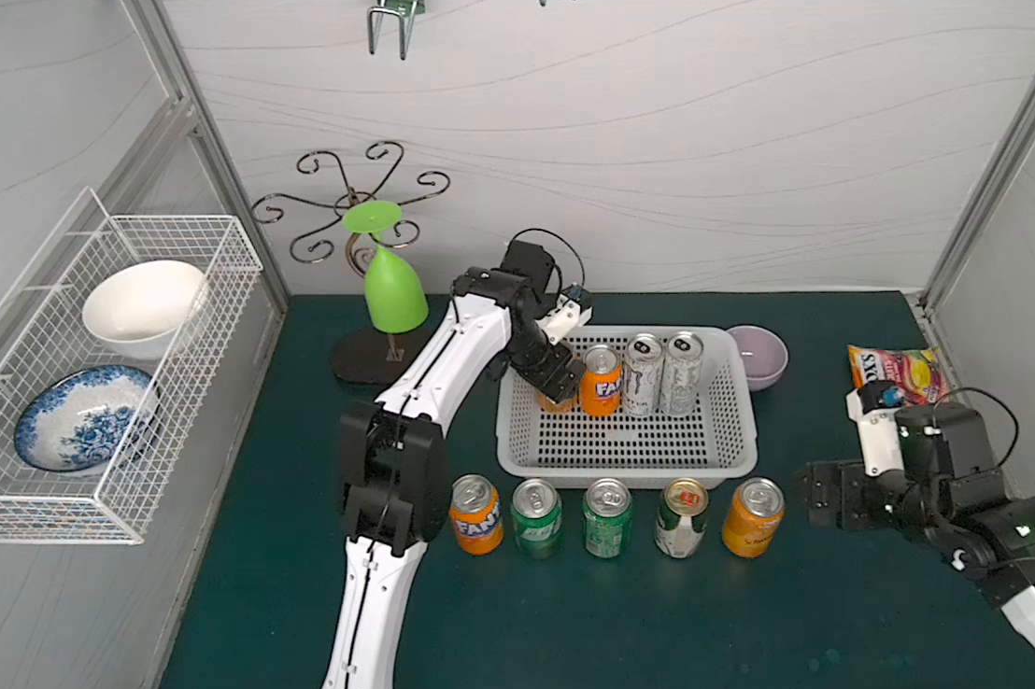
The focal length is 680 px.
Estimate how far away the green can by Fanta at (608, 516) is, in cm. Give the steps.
Opposite edges: (608, 474), (608, 559)
True size ~ 11.7 cm
Apparent size = 559 - 474 = 85 px
Distance = focal length * true size / apparent size = 680 * 11.7 / 85 = 93.6 cm
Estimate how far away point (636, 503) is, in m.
0.869
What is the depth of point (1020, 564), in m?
0.492
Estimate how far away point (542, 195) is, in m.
1.128
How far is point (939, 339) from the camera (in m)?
1.257
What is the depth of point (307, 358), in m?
1.161
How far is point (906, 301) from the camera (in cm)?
126.4
